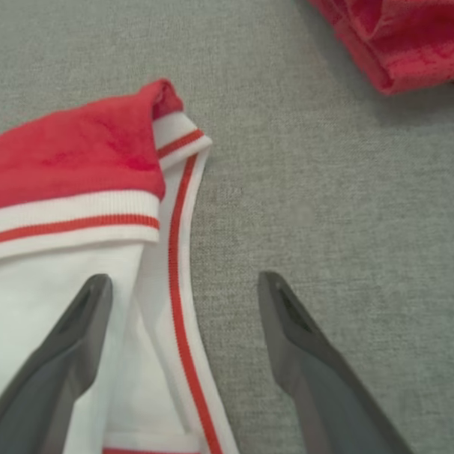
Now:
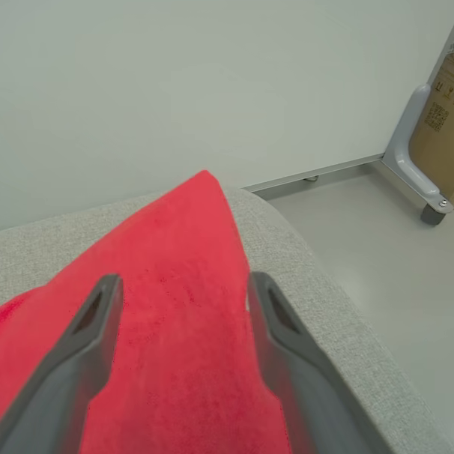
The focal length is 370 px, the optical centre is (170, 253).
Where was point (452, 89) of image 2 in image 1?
out of view
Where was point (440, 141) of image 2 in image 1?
out of view
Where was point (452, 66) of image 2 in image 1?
out of view
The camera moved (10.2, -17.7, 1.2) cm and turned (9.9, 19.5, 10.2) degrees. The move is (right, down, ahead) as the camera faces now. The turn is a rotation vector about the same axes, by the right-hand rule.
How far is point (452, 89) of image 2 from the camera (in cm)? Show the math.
Same point in image 1: out of view, so can't triangulate
Depth by eye: about 65.3 cm
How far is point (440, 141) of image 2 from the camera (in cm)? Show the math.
Same point in image 1: out of view, so can't triangulate
Depth by eye: about 70.2 cm
